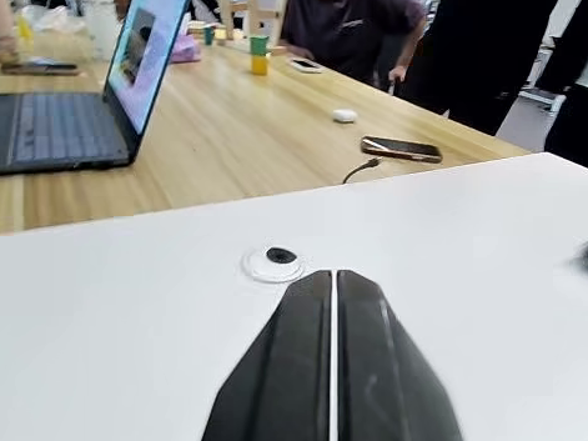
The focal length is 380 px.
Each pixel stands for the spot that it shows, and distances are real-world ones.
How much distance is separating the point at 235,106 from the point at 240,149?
20.8 centimetres

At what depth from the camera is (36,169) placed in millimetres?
453

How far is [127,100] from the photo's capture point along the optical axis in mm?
544

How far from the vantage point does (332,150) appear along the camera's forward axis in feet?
2.034

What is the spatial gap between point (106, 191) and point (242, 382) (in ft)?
1.406

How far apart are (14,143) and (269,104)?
443mm

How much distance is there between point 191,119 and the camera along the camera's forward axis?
663mm

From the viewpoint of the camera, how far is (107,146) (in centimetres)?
50.8

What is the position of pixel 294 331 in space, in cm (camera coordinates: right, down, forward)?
(0.0, 2.0, 6.8)

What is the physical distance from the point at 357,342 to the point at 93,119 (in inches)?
24.48

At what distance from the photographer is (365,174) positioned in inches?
21.74

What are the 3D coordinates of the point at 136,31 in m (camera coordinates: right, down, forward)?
(-0.220, -0.265, 0.570)

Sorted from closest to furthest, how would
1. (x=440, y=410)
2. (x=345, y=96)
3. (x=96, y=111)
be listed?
(x=440, y=410) < (x=96, y=111) < (x=345, y=96)

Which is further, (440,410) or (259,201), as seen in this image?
(259,201)

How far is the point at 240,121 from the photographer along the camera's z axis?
26.88 inches

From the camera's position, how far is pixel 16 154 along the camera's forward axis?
47.3 cm

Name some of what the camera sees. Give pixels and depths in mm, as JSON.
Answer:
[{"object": "phone", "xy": [401, 149], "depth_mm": 640}, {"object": "laptop", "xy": [51, 104], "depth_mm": 620}]

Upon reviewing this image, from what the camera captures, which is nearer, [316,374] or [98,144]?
[316,374]
